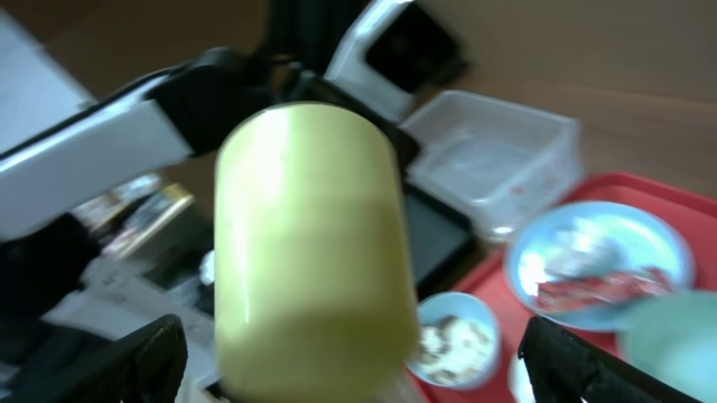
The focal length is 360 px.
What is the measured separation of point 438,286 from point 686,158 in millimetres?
374

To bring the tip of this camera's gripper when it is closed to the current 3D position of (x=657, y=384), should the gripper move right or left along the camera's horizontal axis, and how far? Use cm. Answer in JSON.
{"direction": "right", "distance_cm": 5.2}

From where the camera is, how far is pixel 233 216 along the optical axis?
4.23 inches

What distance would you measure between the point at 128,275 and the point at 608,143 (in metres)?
0.686

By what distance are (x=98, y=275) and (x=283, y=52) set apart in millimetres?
285

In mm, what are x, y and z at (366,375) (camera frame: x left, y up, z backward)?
(-3, -48, -98)

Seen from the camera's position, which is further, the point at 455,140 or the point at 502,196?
the point at 455,140

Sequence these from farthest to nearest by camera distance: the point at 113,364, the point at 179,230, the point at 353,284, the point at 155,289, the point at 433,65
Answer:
the point at 179,230
the point at 155,289
the point at 433,65
the point at 353,284
the point at 113,364

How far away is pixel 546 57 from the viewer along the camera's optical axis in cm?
71.9

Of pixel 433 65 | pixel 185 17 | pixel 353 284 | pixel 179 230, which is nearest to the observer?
pixel 353 284

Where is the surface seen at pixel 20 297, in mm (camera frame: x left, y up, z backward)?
(292, -85, -315)

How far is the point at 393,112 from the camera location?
0.719 ft

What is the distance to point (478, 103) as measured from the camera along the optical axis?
0.670 meters

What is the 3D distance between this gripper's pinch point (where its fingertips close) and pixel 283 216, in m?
0.037

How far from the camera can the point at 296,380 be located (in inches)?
3.66

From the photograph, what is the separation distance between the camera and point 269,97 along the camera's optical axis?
0.851 feet

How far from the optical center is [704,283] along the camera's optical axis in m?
0.377

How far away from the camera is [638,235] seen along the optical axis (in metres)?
0.440

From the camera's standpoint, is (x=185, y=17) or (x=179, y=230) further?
(x=179, y=230)

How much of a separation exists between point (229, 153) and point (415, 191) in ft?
1.986

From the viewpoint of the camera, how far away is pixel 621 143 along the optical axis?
0.553 metres

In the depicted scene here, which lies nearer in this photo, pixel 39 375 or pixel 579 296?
pixel 579 296

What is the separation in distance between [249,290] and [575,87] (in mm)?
792

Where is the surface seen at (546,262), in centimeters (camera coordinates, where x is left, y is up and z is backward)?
(-25.7, -8.3, -48.4)

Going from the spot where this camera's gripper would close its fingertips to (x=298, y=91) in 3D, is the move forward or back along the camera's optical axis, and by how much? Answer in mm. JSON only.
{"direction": "forward", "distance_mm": 100}

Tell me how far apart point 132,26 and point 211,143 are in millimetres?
657

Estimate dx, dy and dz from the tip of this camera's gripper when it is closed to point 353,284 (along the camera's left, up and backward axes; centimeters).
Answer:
(0.0, 1.3, 0.0)
